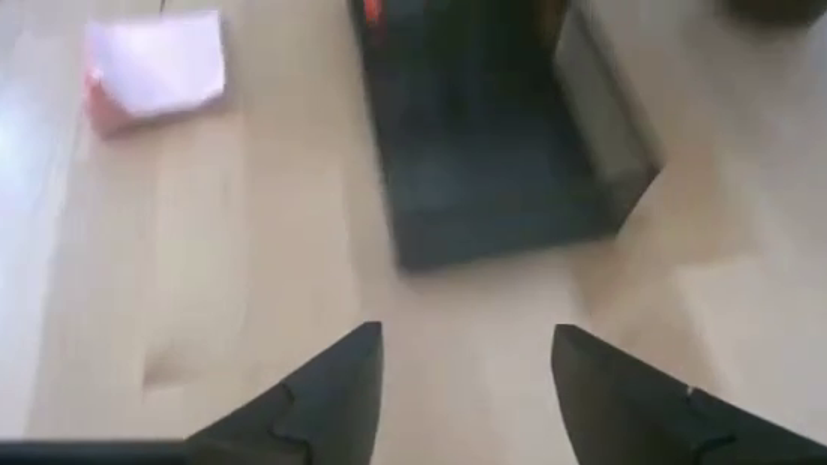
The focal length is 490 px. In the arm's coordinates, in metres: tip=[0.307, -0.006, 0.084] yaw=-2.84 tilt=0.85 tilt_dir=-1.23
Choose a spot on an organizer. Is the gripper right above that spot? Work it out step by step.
Organizer: at (493, 168)
Where the gripper would land: (459, 426)
Gap right in the picture ≈ 0.021 m
Gap up in the picture ≈ 0.121 m
Picture right, in the arm's axes = (cos(yaw), sin(yaw)) = (cos(-2.84), sin(-2.84)) = (-0.955, -0.297)
Picture up, in the arm's axes = (-sin(yaw), cos(yaw)) = (0.297, -0.955)
Move = gap right × picture right + gap up × picture up = 0.021 × (-0.955, -0.297) + 0.121 × (0.297, -0.955) = (0.016, -0.122) m
Target = tip + move = (0.307, -0.006) + (0.016, -0.122) = (0.323, -0.128) m
Distance to move = √(0.016² + (-0.122)²) = 0.123 m
Lined up (within 0.02 m)? 0.123 ≥ 0.02, so no
